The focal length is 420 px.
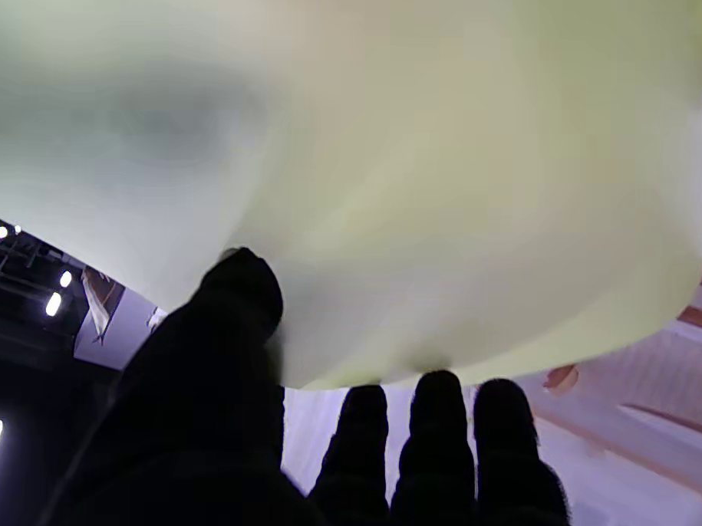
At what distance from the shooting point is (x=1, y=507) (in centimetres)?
268.4

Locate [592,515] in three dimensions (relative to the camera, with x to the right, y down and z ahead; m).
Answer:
(0.276, 0.289, 0.477)

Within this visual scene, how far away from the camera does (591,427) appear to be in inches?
20.84

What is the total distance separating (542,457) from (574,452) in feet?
0.123

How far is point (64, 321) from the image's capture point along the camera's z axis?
4324 mm

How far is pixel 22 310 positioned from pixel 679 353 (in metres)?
5.332

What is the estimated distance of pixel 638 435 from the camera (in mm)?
501

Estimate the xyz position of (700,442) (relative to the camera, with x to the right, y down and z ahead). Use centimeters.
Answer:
(38.8, 19.9, 47.0)

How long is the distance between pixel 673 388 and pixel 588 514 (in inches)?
7.10

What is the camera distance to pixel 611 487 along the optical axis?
486 mm

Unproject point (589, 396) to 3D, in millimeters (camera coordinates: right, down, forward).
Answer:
(308, 174, 549)

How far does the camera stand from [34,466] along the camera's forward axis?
3.074m

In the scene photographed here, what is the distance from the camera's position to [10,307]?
13.651ft

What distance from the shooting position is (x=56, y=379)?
3971 mm

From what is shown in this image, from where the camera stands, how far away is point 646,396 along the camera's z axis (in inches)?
20.40

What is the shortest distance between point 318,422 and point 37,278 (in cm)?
489.0
